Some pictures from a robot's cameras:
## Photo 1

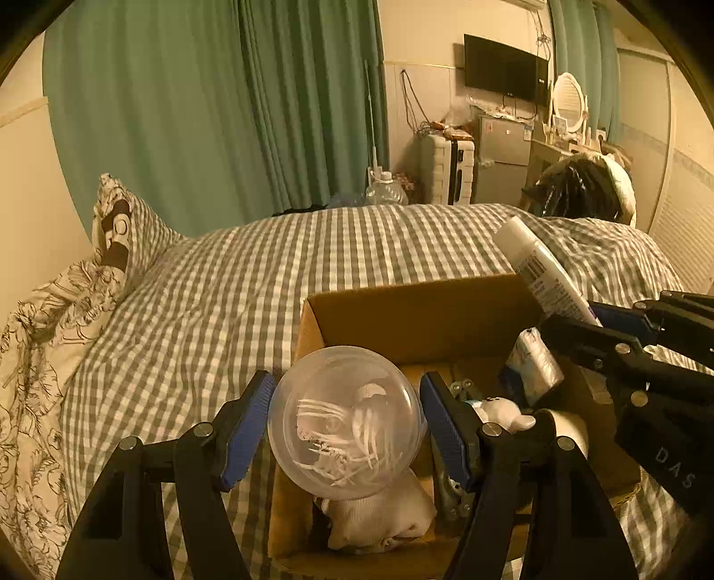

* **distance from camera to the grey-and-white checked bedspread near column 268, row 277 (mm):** 364
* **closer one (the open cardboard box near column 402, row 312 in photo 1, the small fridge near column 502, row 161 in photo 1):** open cardboard box
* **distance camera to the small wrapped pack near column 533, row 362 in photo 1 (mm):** 171
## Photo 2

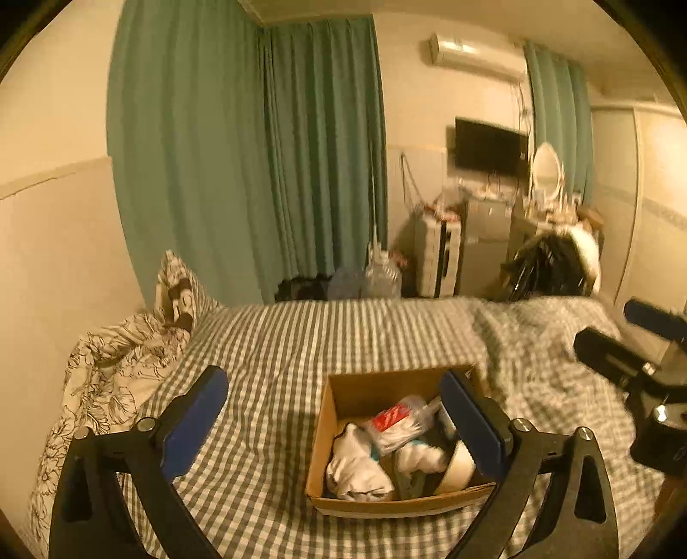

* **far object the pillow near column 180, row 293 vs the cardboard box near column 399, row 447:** pillow
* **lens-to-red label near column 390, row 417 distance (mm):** 327
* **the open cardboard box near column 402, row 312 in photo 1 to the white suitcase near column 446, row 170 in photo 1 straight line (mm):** 1567
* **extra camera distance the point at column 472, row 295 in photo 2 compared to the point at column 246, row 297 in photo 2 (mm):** 340
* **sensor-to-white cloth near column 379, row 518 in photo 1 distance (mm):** 123
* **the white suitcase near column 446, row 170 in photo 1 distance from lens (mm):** 1429
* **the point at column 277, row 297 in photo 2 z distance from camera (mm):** 2090
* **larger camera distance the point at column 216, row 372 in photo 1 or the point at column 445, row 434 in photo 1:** point at column 216, row 372 in photo 1
